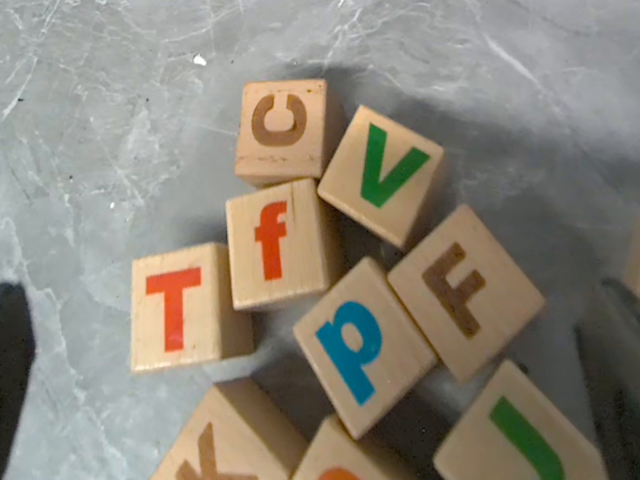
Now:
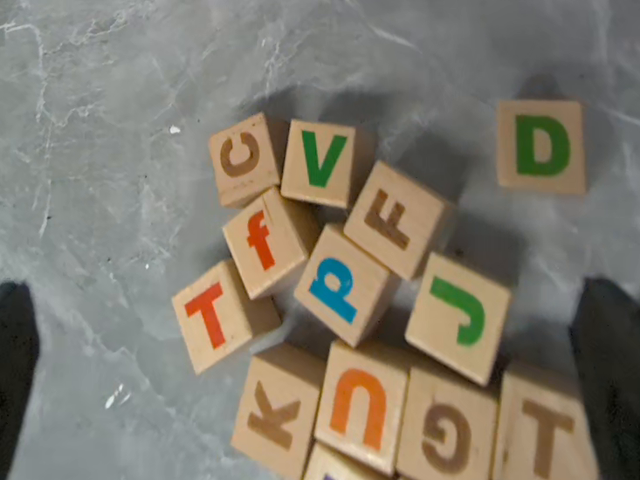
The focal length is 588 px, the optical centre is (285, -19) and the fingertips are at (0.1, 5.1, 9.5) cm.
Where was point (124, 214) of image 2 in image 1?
[107, 132]
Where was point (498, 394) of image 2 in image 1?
out of view
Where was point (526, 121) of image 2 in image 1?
out of view
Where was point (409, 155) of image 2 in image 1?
[494, 215]
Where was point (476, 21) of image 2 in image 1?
[630, 82]
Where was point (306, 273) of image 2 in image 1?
[320, 308]
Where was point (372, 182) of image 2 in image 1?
[447, 230]
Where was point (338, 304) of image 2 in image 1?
[351, 369]
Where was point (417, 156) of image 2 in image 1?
[505, 221]
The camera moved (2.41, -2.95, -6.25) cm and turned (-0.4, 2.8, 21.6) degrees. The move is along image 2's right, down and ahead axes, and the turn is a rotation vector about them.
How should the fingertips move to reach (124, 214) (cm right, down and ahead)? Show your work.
Match in image 1: (107, 132)
Lens distortion: small, but non-square pixels can throw off triangulation
Estimated depth ≈ 30.3 cm
Right of the camera ≈ -8.3 cm
Down from the camera ≈ 11.2 cm
Offset = (right, down, depth) - fingertips = (-8.3, 11.2, 30.3) - (0.1, 5.1, 9.5) = (-8.4, 6.1, 20.8) cm
Is that point where the fingertips would close? no
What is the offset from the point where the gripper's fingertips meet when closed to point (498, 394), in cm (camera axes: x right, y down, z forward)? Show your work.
Match in image 1: out of view, so can't triangulate
Estimated depth ≈ 19.9 cm
Right of the camera ≈ 7.2 cm
Down from the camera ≈ 13.1 cm
Offset = (right, down, depth) - fingertips = (7.2, 13.1, 19.9) - (0.1, 5.1, 9.5) = (7.1, 8.0, 10.4) cm
Is that point where the fingertips would close? no
